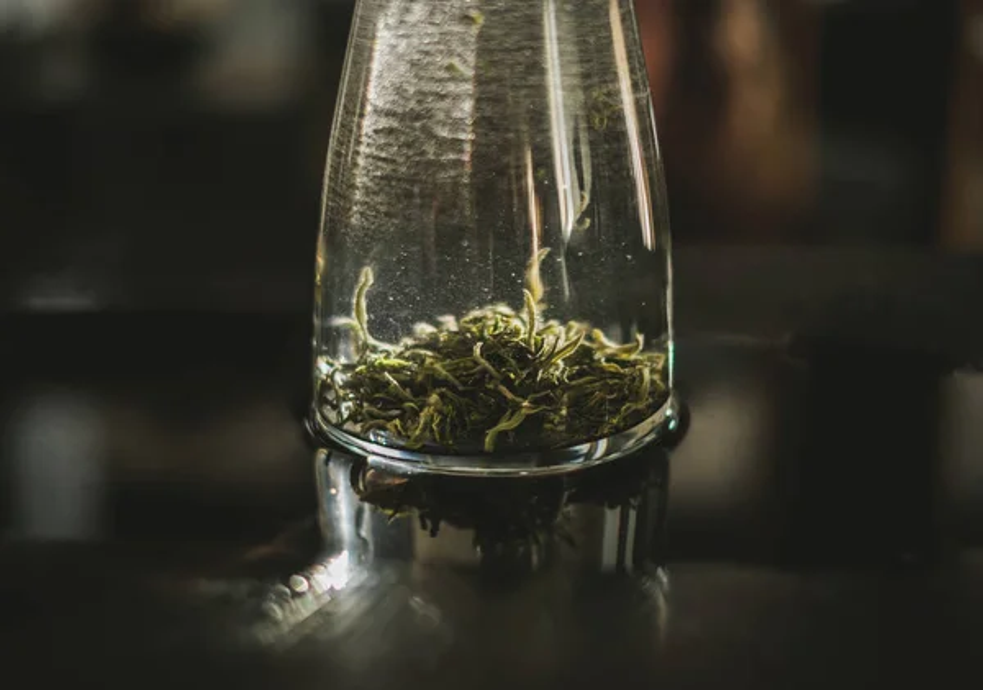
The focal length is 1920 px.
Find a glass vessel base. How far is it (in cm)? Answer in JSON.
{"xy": [505, 461], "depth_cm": 36.2}
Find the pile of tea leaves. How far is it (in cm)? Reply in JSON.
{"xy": [492, 381], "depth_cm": 36.3}
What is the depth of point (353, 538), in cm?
34.7
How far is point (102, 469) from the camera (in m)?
0.390
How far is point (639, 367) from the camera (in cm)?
38.0
